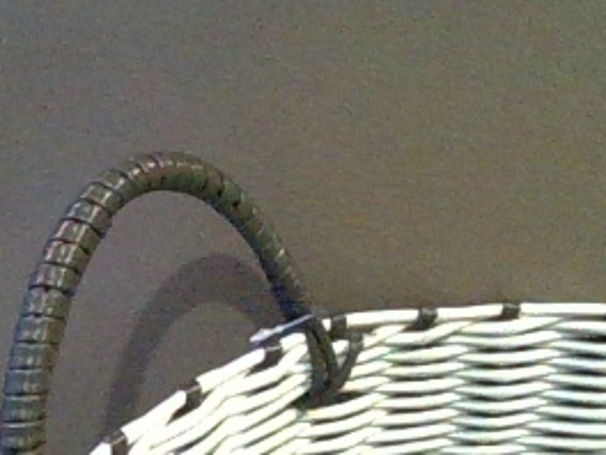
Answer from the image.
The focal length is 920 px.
The range from the camera to the white woven basket at 563,338 is thirty-six centimetres.
Between the spot at pixel 522,403 and the spot at pixel 154,109, the one lying at greater depth is the spot at pixel 522,403.
The camera is separated from the spot at pixel 40,70 by thirty centimetres.
The spot at pixel 159,65 lies at roughly thirty centimetres from the camera.
The distance from the camera to the spot at pixel 412,83 is thirty-two centimetres.
Along the camera's viewing axis, the spot at pixel 237,171 is thirty-two centimetres out.
